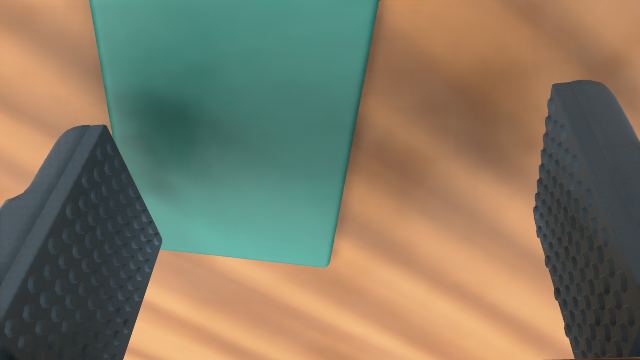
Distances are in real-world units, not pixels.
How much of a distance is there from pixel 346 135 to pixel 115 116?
0.056 m

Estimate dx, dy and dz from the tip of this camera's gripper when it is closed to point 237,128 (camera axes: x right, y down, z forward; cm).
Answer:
(-2.2, -1.1, 1.1)

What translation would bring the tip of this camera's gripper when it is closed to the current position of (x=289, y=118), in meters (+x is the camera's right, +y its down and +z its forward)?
(-0.009, -0.013, 0.008)

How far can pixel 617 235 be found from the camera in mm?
83

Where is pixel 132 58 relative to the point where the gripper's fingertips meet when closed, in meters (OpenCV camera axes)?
(-0.044, -0.025, -0.001)

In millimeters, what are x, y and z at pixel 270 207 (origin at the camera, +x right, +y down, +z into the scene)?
(-13, 7, 160)

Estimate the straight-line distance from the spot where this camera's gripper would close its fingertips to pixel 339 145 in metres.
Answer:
0.014

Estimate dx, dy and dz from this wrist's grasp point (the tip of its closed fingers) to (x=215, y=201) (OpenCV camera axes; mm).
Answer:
(-31, 8, 28)

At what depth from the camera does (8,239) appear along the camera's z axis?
0.100 meters

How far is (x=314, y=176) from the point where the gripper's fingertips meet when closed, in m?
0.020

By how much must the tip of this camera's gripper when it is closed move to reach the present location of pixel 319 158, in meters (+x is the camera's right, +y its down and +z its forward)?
(-0.002, -0.004, 0.016)

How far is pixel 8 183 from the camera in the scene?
0.165m

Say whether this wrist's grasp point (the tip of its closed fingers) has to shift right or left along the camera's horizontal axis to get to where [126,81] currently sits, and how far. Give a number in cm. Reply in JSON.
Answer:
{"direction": "left", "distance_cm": 4.6}

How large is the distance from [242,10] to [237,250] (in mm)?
77

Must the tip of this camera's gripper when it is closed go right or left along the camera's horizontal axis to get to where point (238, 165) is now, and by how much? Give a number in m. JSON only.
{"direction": "left", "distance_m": 0.023}

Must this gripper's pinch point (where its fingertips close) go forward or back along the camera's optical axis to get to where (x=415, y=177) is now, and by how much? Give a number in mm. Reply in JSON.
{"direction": "forward", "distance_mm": 24}

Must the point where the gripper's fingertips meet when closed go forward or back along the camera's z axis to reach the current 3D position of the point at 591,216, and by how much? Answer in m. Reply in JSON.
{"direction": "back", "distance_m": 0.037}

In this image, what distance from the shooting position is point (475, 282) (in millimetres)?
183

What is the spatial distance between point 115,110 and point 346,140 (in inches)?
2.20

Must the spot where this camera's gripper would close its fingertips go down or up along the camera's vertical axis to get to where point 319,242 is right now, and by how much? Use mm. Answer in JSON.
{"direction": "down", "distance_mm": 20}
